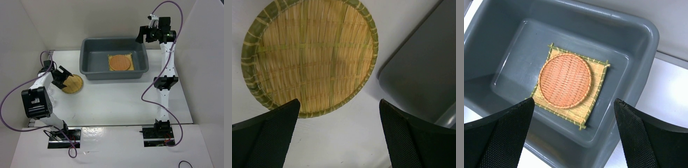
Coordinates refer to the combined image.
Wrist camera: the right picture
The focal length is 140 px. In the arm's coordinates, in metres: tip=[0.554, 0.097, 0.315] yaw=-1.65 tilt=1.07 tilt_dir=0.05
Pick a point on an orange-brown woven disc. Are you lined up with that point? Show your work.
Orange-brown woven disc: pixel (565, 80)
Going straight down, the gripper lands at: (598, 106)
Offset right in the picture ≈ -0.099 m
Offset up in the picture ≈ 0.078 m
Picture right, in the arm's axes = (cos(yaw), sin(yaw)) = (cos(-1.65), sin(-1.65)) = (-0.079, -0.997)
Picture up, in the arm's axes = (-sin(yaw), cos(yaw)) = (0.997, -0.079)
Move = offset right × picture right + offset up × picture up = -0.099 × (-0.079, -0.997) + 0.078 × (0.997, -0.079) = (0.086, 0.093) m
Goal = tip + move = (0.554, 0.097) + (0.086, 0.093) = (0.640, 0.190) m
Distance to move = √(0.086² + 0.093²) = 0.127 m
Lined up (within 0.02 m)? 0.127 ≥ 0.02, so no
